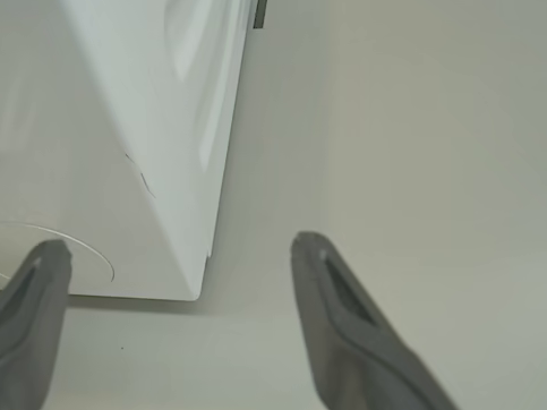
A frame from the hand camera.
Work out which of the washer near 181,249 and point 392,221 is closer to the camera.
The washer near 181,249

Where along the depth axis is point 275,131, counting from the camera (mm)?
538 mm

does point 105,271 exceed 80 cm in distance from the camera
No

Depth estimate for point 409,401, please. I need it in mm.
75 mm

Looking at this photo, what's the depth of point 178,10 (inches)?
13.7 in

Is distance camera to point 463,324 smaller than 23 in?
Yes

